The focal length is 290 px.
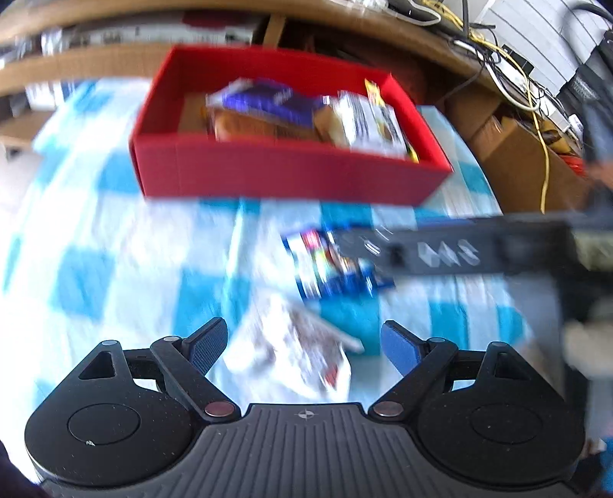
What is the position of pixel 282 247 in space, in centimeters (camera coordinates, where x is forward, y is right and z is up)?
(23.9, -1.9, 0.9)

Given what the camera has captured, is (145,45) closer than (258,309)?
No

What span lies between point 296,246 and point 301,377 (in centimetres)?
10.8

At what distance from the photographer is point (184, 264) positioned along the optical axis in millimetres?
207

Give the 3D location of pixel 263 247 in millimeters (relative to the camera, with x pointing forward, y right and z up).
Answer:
(234, -35, 9)

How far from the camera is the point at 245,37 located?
293mm

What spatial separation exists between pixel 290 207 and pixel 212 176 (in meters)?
0.079

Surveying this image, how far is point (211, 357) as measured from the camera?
0.372ft

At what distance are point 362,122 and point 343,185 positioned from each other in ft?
0.204

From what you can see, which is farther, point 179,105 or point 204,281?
point 179,105

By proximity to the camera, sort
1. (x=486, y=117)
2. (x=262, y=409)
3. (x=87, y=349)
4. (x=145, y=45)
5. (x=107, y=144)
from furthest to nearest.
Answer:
(x=486, y=117) > (x=145, y=45) > (x=107, y=144) > (x=87, y=349) > (x=262, y=409)

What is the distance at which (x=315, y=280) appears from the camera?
0.752ft

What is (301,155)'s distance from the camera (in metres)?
0.204

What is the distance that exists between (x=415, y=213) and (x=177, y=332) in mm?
264

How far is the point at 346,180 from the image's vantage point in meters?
0.240

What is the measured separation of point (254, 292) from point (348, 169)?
0.124 meters

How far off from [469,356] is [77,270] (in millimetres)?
256

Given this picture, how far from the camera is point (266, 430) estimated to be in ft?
0.174

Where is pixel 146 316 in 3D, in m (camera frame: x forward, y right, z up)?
(0.182, -0.115, -0.042)

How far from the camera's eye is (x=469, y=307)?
0.882 feet

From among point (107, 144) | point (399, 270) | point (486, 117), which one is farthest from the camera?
point (486, 117)

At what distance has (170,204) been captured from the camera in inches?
8.80

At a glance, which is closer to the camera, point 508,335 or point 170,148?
point 170,148
